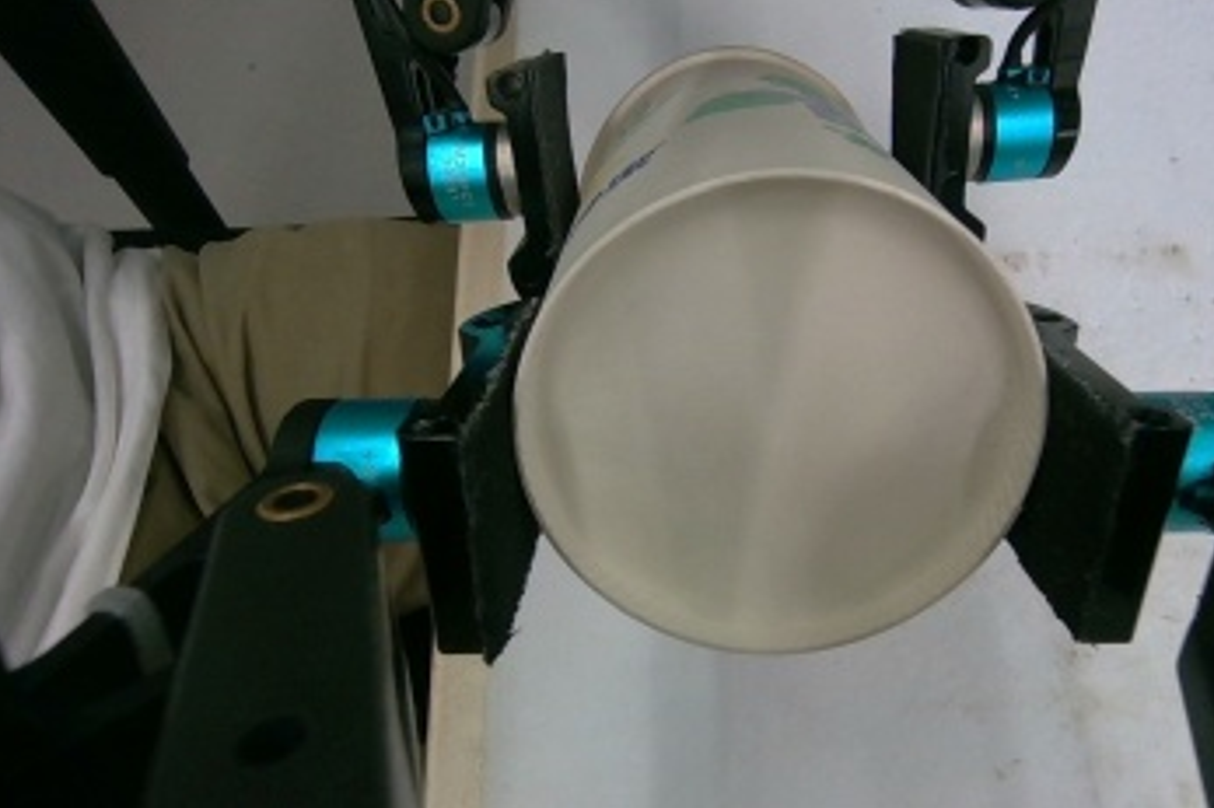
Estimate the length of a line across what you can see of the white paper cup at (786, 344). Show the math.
True size ≈ 5.4 cm
Endpoints: (564, 551), (936, 206)
Size in the image = √((936 - 564)² + (551 - 206)²) = 507 px
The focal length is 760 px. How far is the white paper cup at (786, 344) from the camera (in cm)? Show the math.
Depth = focal length × true size / size in the image = 760 × 5.4 / 507 = 8.1 cm
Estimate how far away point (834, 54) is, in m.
0.27
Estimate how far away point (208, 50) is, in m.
1.06
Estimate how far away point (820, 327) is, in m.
0.08
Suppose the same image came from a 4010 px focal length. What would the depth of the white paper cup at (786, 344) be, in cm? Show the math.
Depth = focal length × true size / size in the image = 4010 × 5.4 / 507 = 42.7 cm
